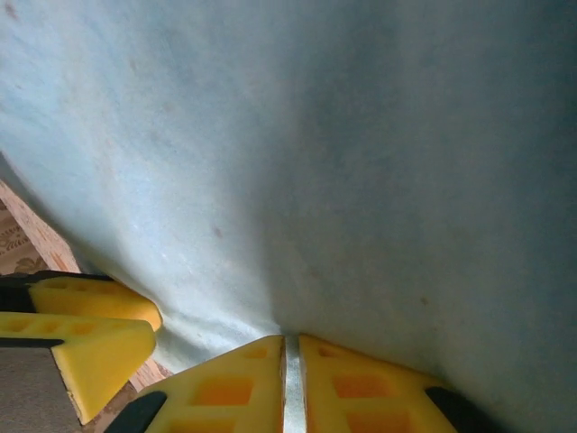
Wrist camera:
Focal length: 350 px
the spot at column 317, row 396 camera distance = 6.2 cm
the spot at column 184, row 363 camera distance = 18.5 cm
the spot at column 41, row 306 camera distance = 17.1 cm
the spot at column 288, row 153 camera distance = 6.4 cm
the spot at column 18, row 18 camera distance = 10.3 cm
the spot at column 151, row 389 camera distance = 6.5 cm
